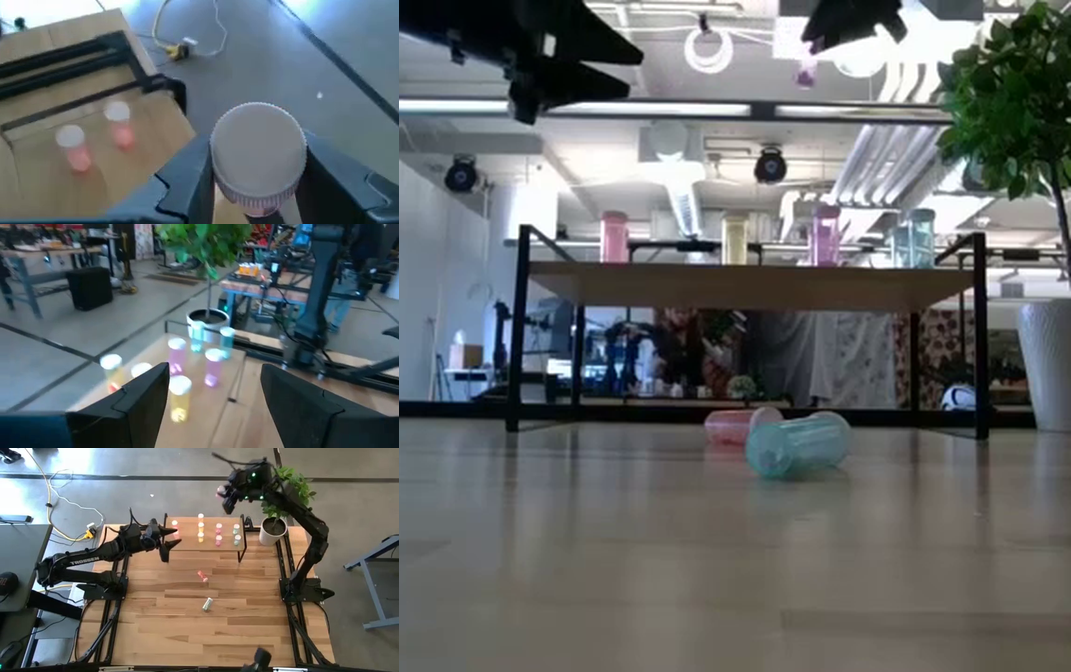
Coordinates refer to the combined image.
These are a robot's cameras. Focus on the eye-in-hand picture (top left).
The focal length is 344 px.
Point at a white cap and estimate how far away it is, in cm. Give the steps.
Pixel: (259, 152)
Edge pixels: (220, 118), (295, 192)
Span in the image = √((295 − 220)² + (192 − 118)²) = 105 px
Physical span ≈ 2.7 cm
Distance = focal length × physical span ÷ span in the image = 344 × 2.7 ÷ 105 = 8.8 cm
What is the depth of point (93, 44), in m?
0.709
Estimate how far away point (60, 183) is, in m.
0.375
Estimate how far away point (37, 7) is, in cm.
213.0
